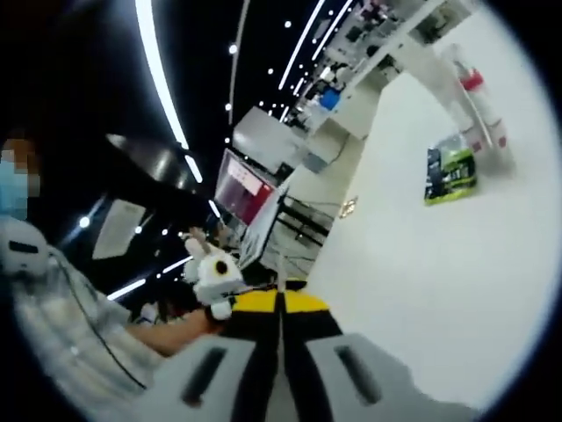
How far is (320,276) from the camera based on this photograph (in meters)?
0.452

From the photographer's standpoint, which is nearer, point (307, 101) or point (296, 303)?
point (296, 303)

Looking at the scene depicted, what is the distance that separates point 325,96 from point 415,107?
272.8 centimetres

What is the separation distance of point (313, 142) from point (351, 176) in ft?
4.578

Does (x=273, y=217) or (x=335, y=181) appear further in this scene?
(x=335, y=181)

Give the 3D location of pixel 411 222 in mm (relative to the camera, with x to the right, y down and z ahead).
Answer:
(228, 23, 265)

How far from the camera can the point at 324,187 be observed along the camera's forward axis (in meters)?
2.170

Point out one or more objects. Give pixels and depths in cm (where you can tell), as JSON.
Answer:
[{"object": "little white toy animal", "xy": [213, 275], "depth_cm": 24.8}, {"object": "counter", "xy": [422, 281], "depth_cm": 18.3}, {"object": "packet", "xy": [450, 175]}, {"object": "bottles", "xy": [482, 114]}]

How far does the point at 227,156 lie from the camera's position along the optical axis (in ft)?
2.037

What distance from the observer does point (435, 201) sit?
0.739 ft

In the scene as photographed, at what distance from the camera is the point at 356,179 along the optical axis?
582mm

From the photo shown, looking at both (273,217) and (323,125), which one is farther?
(323,125)

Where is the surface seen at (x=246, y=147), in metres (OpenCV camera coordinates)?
(-0.955, -1.690, 4.738)

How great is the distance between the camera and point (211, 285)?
23.6cm

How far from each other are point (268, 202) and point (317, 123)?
307.6cm

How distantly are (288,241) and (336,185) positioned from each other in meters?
1.437

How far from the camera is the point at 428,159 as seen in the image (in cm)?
27.8

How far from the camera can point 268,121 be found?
181.97 inches
